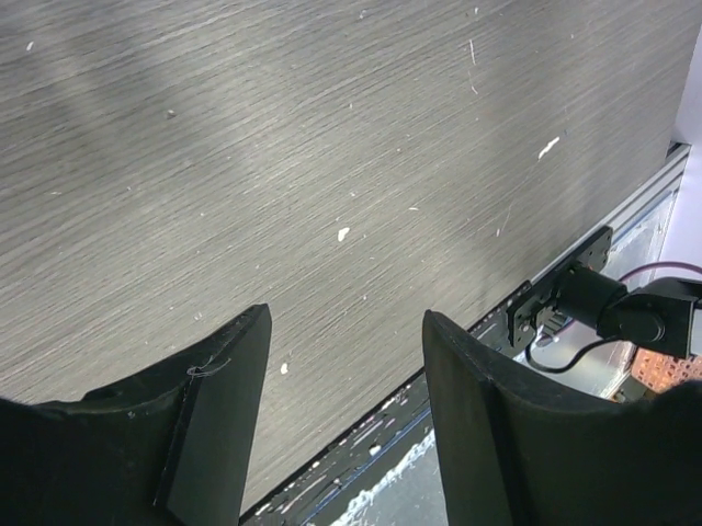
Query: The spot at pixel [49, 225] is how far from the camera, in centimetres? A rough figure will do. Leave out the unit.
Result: 19
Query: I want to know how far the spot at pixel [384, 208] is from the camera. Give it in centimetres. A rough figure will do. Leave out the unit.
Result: 30
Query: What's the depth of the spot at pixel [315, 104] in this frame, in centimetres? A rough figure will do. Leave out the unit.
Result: 24
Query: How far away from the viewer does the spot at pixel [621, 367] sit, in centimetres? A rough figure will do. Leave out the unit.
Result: 90
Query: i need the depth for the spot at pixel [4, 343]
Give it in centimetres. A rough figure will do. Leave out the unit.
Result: 19
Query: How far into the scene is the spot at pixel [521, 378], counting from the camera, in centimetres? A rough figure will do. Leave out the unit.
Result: 9
